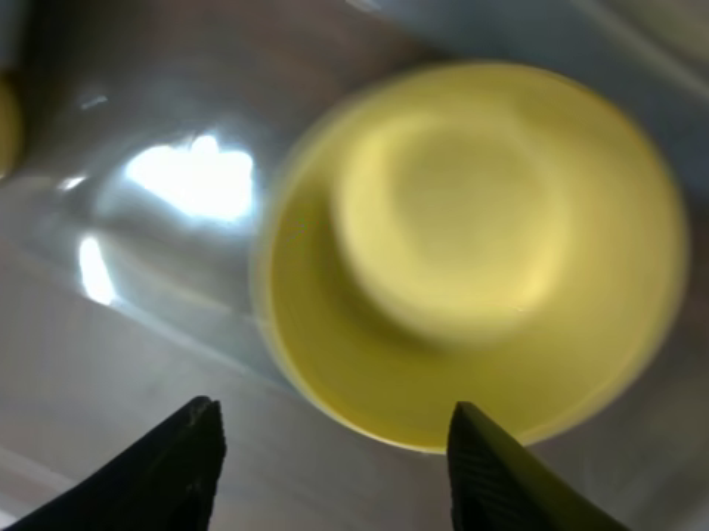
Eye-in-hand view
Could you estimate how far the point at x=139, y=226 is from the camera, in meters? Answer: About 0.198 m
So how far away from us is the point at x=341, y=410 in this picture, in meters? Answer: About 0.160 m
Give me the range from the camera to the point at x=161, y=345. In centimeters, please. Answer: About 21.6 cm
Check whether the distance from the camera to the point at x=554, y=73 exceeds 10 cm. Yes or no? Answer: Yes
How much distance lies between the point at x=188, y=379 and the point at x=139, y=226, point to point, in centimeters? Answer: About 7.5 cm
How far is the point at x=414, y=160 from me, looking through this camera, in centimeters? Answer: About 17.8 cm
